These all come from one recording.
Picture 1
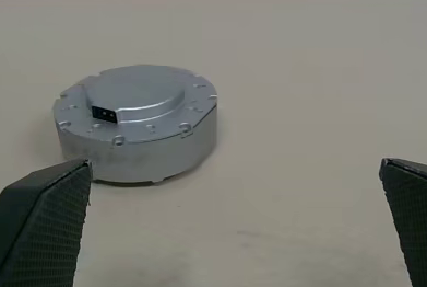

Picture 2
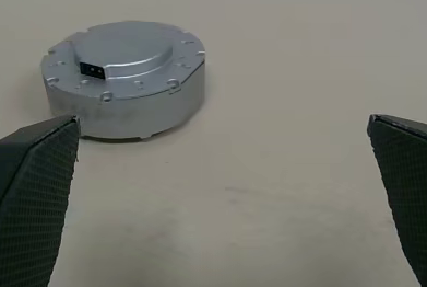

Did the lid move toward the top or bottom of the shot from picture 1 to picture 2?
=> top
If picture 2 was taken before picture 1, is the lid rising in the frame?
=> no
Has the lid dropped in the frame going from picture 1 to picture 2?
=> no
